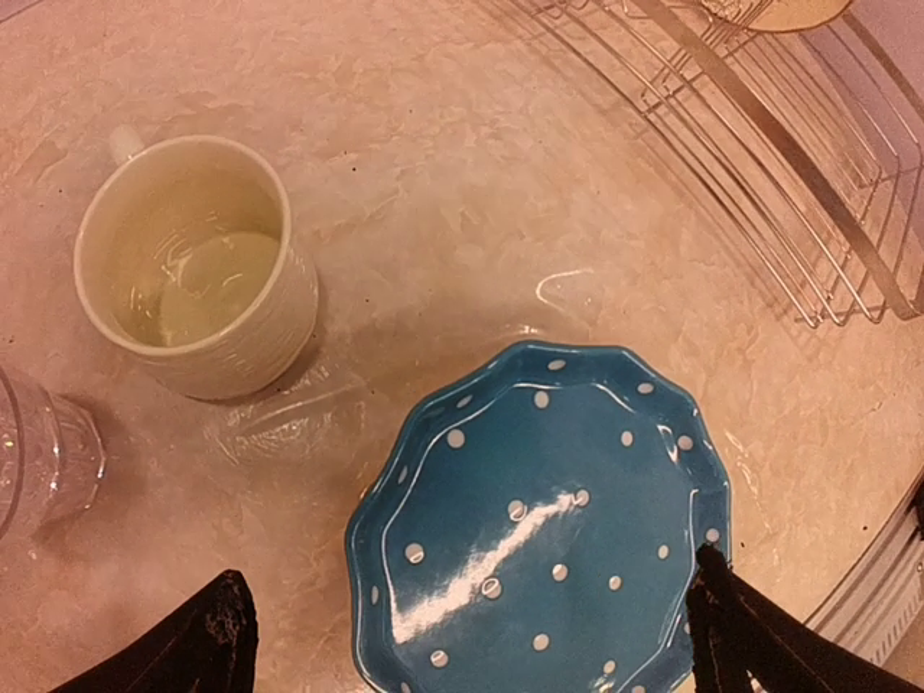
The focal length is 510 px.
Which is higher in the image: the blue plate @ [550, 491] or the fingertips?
the blue plate @ [550, 491]
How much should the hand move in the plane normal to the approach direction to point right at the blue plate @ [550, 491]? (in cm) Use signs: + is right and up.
3.7, -6.1
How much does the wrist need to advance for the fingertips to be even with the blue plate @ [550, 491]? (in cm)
10.0
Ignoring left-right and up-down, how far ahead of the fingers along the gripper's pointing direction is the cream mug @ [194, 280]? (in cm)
16.7
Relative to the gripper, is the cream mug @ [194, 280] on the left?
yes
